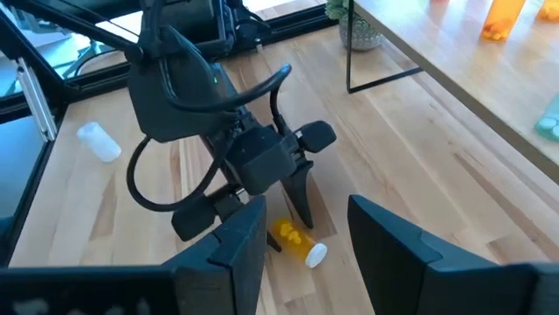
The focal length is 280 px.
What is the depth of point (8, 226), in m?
0.39
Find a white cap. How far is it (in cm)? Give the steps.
Position in the image: (317, 254)
Edge pixels: (306, 264), (325, 245)
Apparent size = √((325 − 306)² + (264 − 245)²) = 27 px
Actual size ≈ 2.8 cm
Distance = focal length × actual size / apparent size = 280 × 2.8 / 27 = 29.0 cm
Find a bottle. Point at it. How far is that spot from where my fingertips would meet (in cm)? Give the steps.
Where the fingertips would meet: at (312, 205), depth ≈ 10.9 cm
Bottle: at (298, 243), depth ≈ 31.1 cm
Ahead = object depth − fingertip depth = 31.1 − 10.9 = 20.2 cm
Right of the fingertips ≈ 0.4 cm
Down from the fingertips ≈ 7.6 cm
Total distance = √(ahead² + right² + down²) = √(20.2² + 0.4² + 7.6²) = 21.6 cm
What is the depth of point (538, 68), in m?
0.23
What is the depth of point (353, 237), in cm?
9.9
